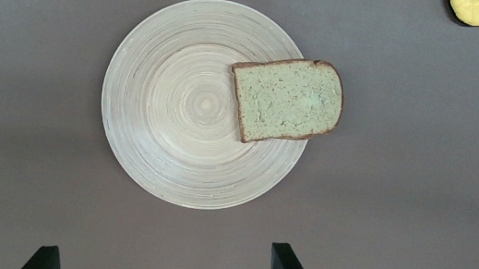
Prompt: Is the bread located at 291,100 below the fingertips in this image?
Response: no

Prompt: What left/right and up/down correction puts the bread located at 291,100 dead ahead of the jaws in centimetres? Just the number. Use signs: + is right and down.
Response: [+15, -6]

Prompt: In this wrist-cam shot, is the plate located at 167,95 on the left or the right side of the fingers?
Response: left

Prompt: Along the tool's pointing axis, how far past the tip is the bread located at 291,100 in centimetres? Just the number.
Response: 32

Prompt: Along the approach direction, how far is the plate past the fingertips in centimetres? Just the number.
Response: 37

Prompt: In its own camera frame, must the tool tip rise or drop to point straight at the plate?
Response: up

